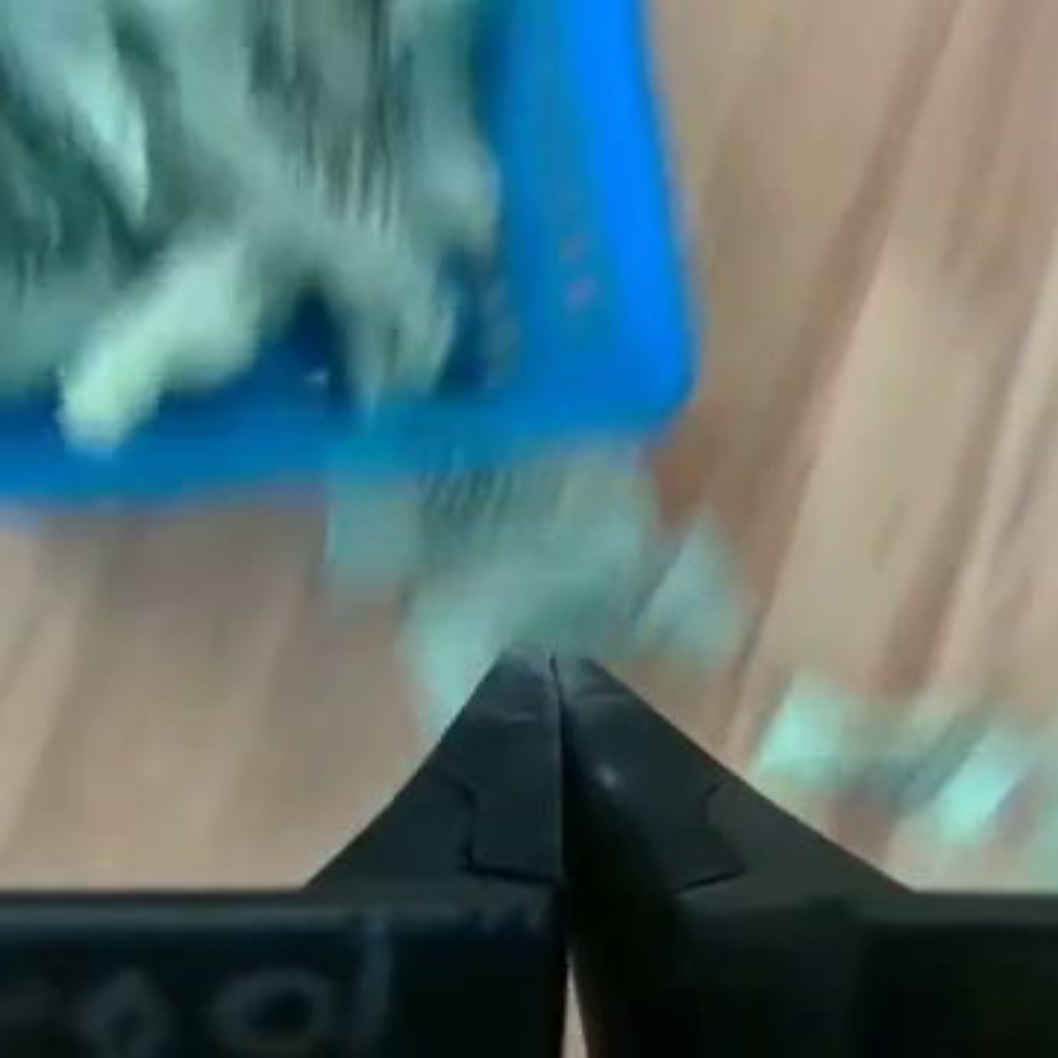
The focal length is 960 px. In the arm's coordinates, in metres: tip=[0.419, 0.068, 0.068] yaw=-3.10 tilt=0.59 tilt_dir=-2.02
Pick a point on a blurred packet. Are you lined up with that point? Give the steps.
Blurred packet: at (509, 574)
Where the gripper would land: (418, 700)
Offset right in the image ≈ 0.017 m
Offset up in the image ≈ 0.022 m
Image right, in the arm's axes = (cos(yaw), sin(yaw)) = (cos(-3.10), sin(-3.10)) = (-0.999, -0.042)
Image up, in the arm's axes = (-sin(yaw), cos(yaw)) = (0.042, -0.999)
Move = offset right · image right + offset up · image up = 0.017 · (-0.999, -0.042) + 0.022 · (0.042, -0.999) = (-0.016, -0.023) m
Target = tip + move = (0.419, 0.068) + (-0.016, -0.023) = (0.403, 0.045) m
Length of the move = √((-0.016)² + (-0.023)²) = 0.028 m
Lined up (within 0.02 m)? 0.028 ≥ 0.02, so no
